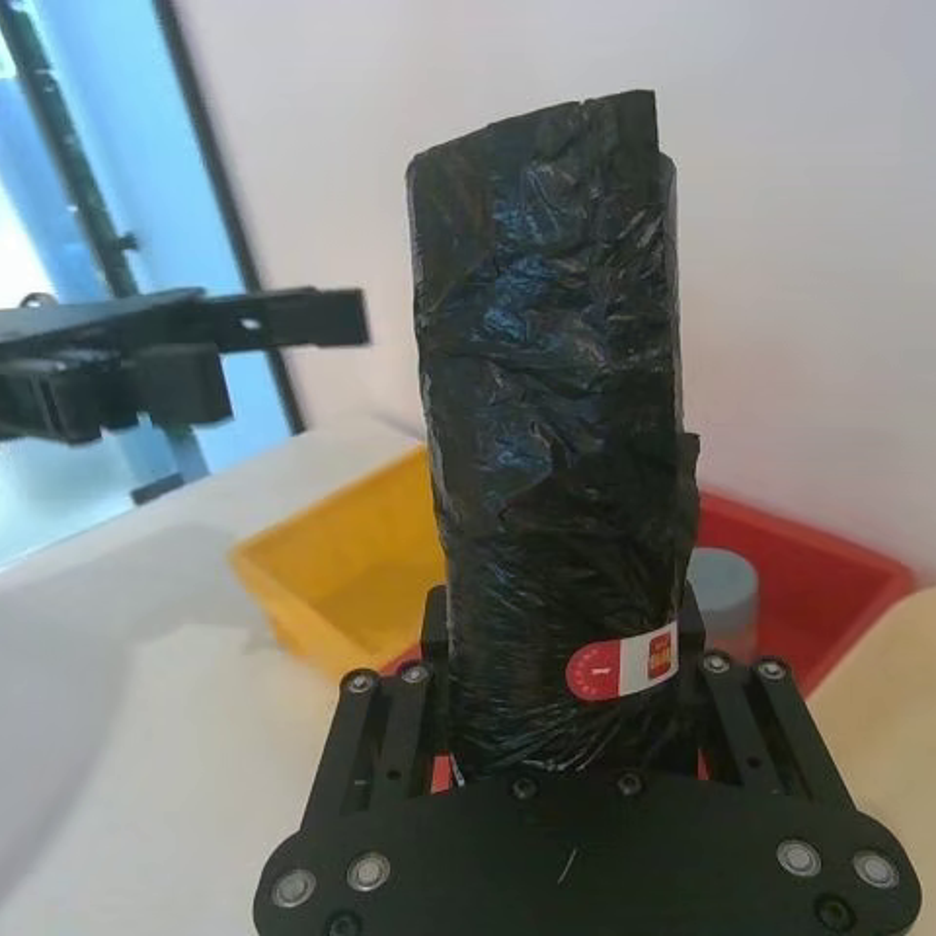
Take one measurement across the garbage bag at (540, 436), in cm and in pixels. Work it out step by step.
Actual span ≈ 4.2 cm
Endpoints: (429, 446), (682, 425)
Apparent span = √((682 − 429)² + (446 − 425)²) = 254 px
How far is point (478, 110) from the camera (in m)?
0.514
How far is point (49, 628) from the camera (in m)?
0.568
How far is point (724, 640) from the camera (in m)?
0.381
